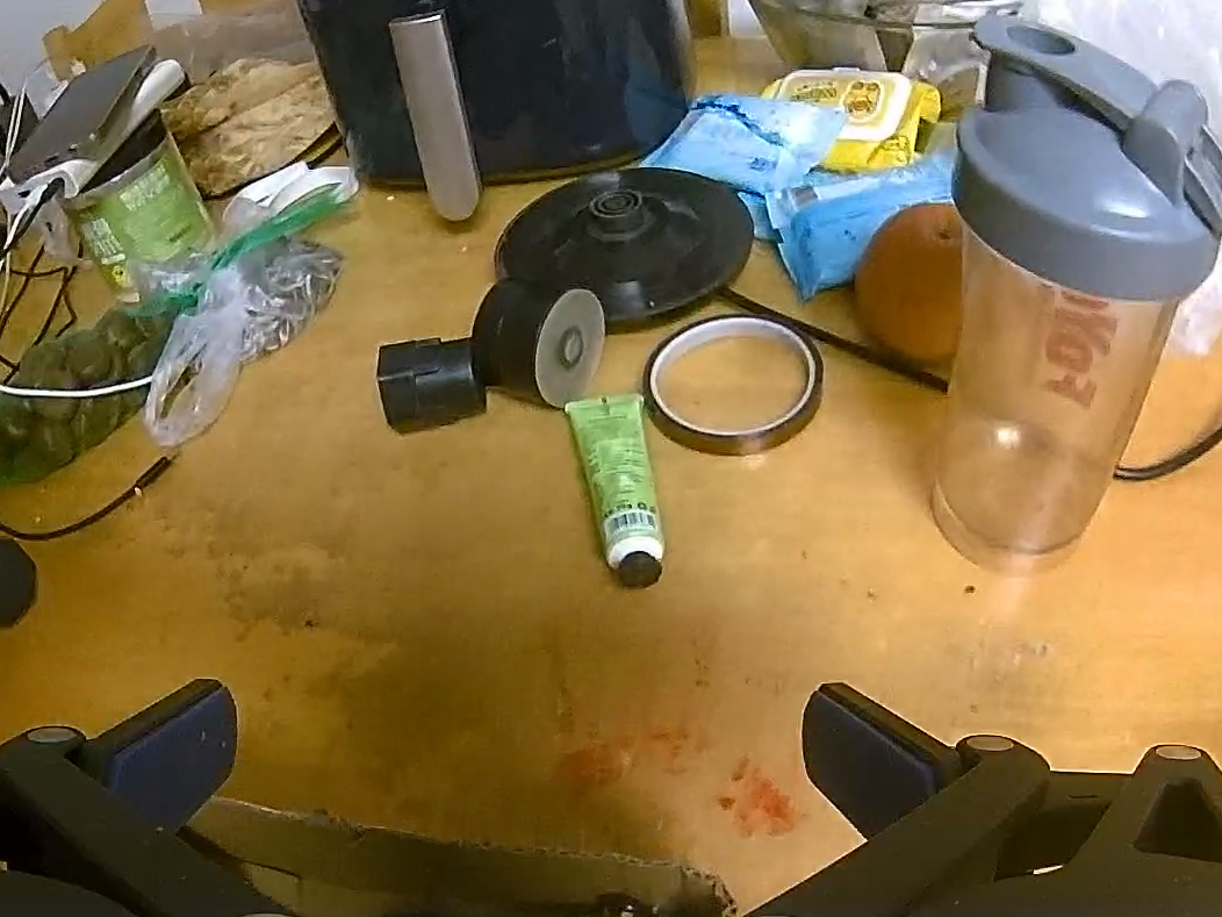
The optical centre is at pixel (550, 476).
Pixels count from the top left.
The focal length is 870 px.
Question: What would the coordinates of the grey lid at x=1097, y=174 be in the camera's reference frame (x right, y down, z forward), in cm?
Answer: (14.6, -8.5, 18.3)

Question: Hey, could you tell me where the tape roll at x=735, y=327 sits relative to the gripper camera? Give me x, y, z in cm, with the axes defined as x right, y down, z forward.
Answer: (9.7, -8.4, 41.9)

